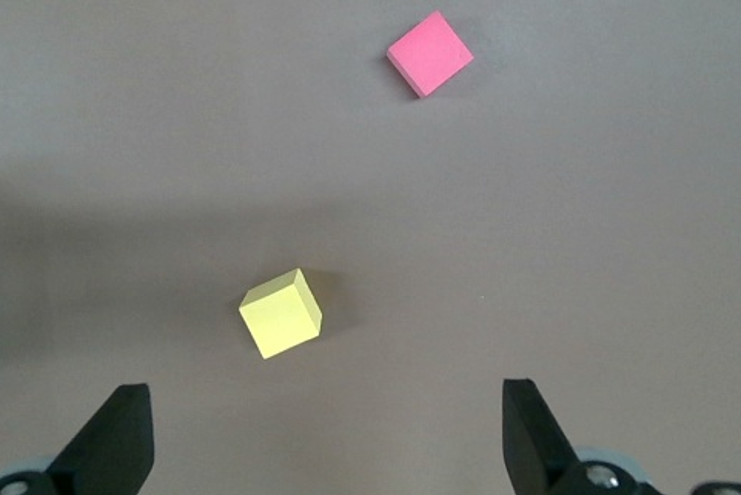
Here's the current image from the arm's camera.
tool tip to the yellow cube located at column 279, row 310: 447 mm.
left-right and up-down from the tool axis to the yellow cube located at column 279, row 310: Left 73 mm; down 126 mm.
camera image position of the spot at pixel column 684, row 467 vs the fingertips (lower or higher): Lower.
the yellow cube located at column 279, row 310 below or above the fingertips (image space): Above.
